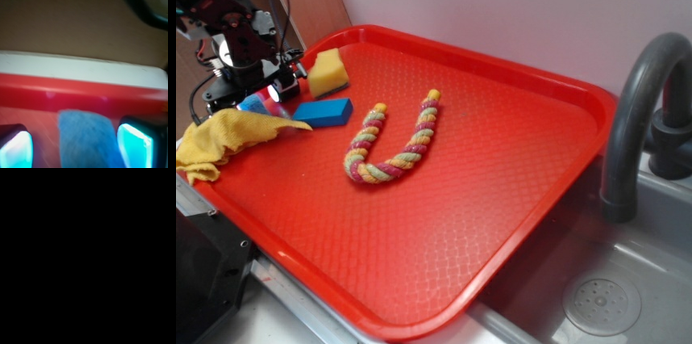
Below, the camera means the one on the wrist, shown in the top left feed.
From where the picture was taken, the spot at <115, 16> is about 95 millimeters away.
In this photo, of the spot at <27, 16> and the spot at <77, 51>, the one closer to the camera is the spot at <27, 16>.
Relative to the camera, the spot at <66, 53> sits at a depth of 122 millimeters.
